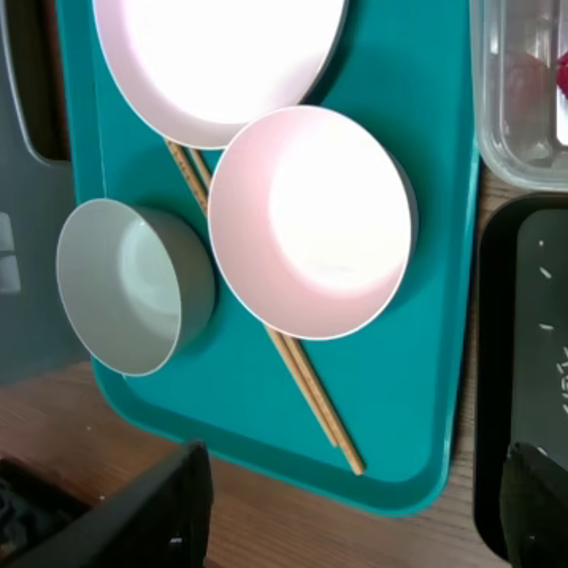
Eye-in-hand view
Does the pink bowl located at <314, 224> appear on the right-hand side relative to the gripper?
nope

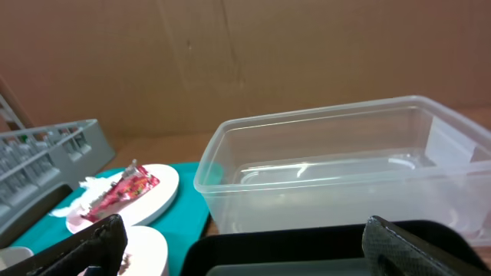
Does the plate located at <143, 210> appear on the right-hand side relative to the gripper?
nope

